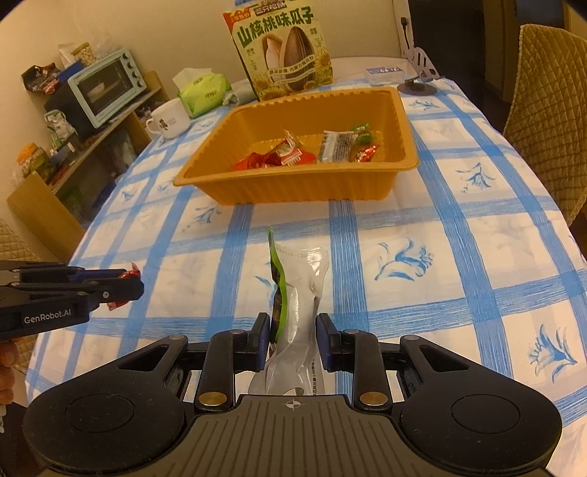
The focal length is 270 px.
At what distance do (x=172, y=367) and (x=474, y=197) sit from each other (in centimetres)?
32.2

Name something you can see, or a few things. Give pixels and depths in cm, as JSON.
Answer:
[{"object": "toaster oven", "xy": [104, 86], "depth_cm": 88.9}]

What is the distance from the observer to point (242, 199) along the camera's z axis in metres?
0.336

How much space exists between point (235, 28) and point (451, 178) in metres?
0.485

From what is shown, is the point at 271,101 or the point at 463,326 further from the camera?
the point at 271,101

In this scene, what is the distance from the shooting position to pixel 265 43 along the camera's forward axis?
44.8cm

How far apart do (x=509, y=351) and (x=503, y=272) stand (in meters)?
0.076

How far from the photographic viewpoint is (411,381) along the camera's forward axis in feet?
0.224

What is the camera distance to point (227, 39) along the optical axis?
3.220 feet

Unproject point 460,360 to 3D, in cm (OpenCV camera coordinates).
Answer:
(5.0, 3.2, 6.7)

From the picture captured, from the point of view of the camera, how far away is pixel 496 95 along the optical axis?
71.36 inches

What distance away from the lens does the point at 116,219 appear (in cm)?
43.3

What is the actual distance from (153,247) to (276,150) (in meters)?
0.214

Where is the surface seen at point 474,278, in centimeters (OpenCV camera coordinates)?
(16.2, 2.2, 20.6)

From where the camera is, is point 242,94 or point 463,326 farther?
point 242,94

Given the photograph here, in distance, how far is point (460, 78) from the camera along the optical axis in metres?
0.718

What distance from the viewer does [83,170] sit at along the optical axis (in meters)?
1.085
